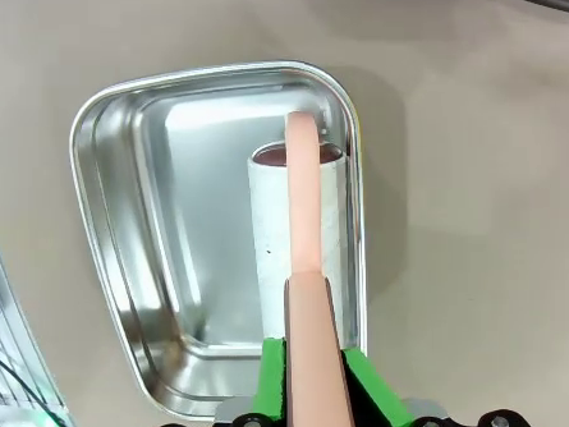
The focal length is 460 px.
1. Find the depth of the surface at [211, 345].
I'd estimate 11.3 inches.
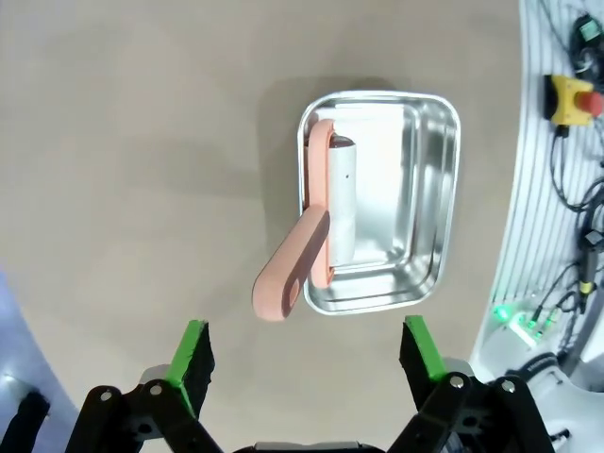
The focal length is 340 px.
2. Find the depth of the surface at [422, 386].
I'd estimate 4.1 inches.
